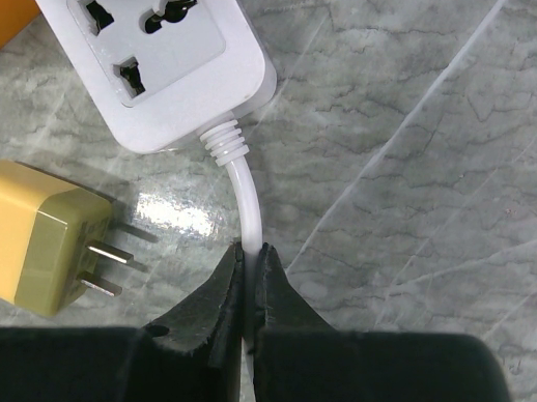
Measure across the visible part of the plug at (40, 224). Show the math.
True size ≈ 4.4 cm
Edges: (10, 303), (59, 179)
Size in pixels = √((59 − 10)² + (303 − 179)²) = 133 px
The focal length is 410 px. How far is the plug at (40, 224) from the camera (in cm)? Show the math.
Distance from the camera = focal length × true size ÷ size in pixels = 410 × 4.4 ÷ 133 = 13.6 cm
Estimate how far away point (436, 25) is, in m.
0.131
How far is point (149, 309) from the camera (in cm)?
16.0
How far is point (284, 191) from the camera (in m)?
0.146
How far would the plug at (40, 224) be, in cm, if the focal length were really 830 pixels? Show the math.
Distance from the camera = focal length × true size ÷ size in pixels = 830 × 4.4 ÷ 133 = 27.5 cm
